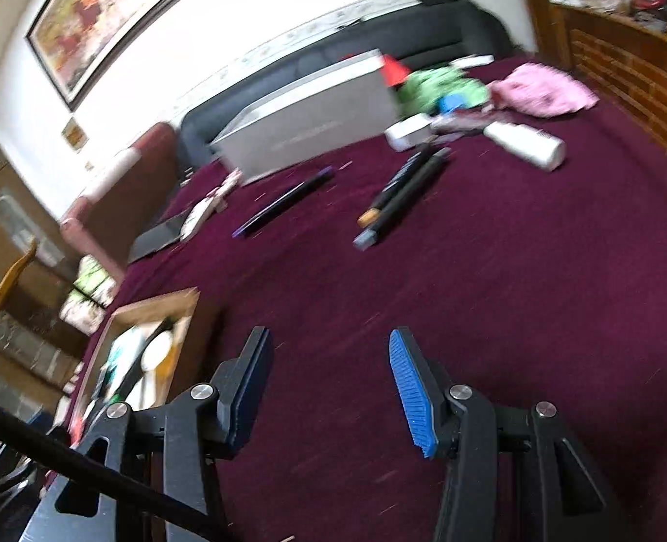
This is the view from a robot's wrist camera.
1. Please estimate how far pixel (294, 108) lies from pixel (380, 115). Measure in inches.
5 in
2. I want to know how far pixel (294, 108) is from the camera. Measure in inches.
15 in
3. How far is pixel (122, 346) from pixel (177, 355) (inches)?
6 in
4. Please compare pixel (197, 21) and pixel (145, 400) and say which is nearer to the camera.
pixel (145, 400)
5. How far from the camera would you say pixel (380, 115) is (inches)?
15 in
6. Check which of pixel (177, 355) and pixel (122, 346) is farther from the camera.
pixel (122, 346)
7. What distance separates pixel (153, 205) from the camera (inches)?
54 in
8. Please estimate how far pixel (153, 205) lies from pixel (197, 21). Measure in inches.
42 in
